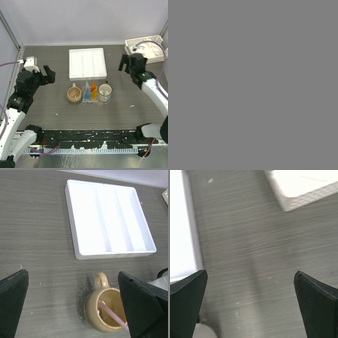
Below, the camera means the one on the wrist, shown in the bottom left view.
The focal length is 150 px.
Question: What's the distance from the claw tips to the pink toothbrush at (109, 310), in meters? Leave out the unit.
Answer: 0.246

